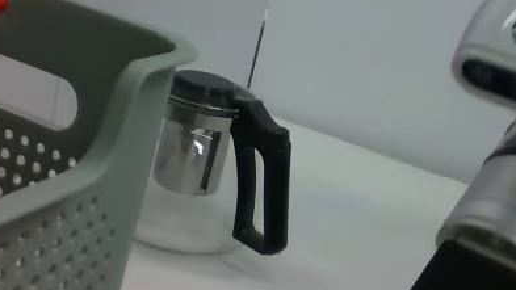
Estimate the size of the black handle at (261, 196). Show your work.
True size ≈ 10.8 cm
Opposite edges: (261, 101), (261, 253)
Apparent size = 253 - 101 = 152 px
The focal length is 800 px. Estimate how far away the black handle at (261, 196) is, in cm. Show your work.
Depth = focal length · true size / apparent size = 800 · 10.8 / 152 = 56.8 cm
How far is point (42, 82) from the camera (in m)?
0.654
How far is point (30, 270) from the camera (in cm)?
26.7
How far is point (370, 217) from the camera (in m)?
0.738
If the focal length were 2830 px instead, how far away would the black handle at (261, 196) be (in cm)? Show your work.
Depth = focal length · true size / apparent size = 2830 · 10.8 / 152 = 201.1 cm
